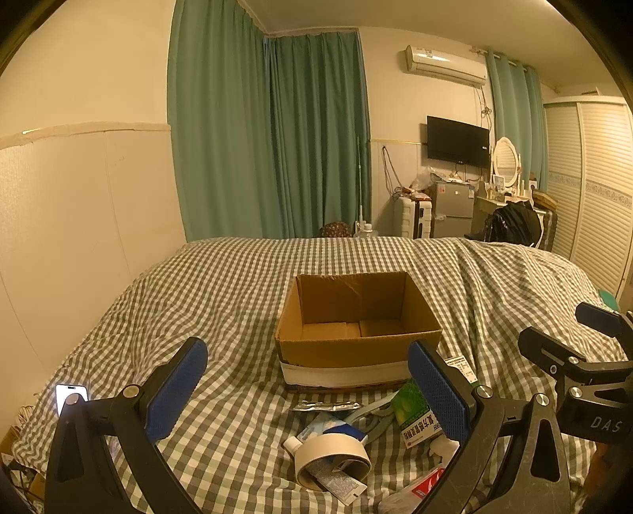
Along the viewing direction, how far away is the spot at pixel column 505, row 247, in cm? 62.0 centimeters
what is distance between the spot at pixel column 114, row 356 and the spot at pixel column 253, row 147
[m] 1.732 meters
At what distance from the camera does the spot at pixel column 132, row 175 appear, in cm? 58.7 centimeters
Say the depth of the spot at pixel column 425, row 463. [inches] 8.5 inches
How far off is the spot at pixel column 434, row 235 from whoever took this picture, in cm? 196.5 centimeters
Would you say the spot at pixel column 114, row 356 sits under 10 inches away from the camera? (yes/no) no
